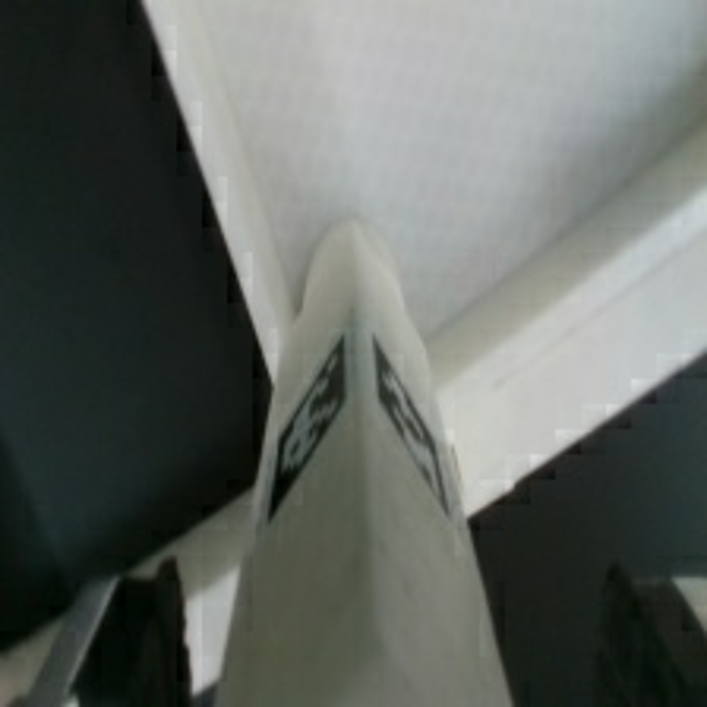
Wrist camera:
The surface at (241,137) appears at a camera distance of 17 centimetres.
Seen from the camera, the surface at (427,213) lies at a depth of 17 centimetres.
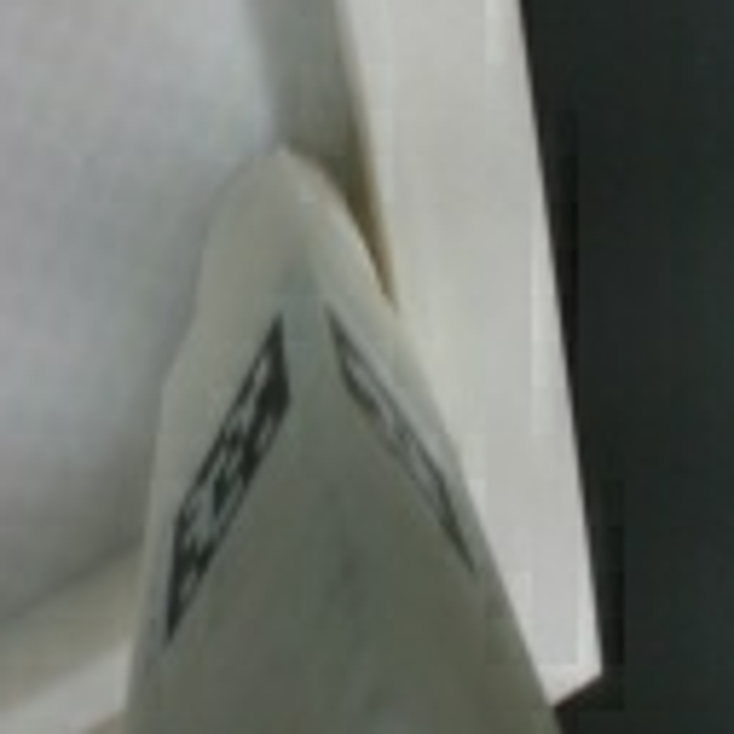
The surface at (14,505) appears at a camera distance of 18 centimetres.
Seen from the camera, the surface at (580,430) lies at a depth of 20 centimetres.
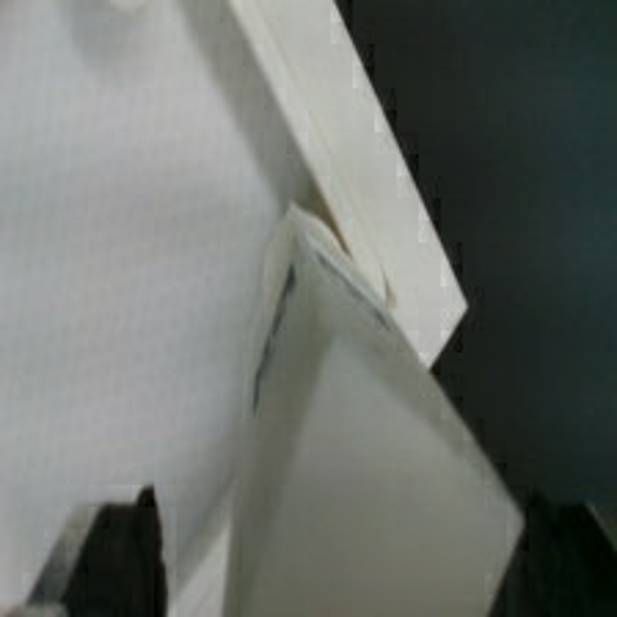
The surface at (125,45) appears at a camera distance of 18 centimetres.
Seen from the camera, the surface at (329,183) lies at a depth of 16 centimetres.
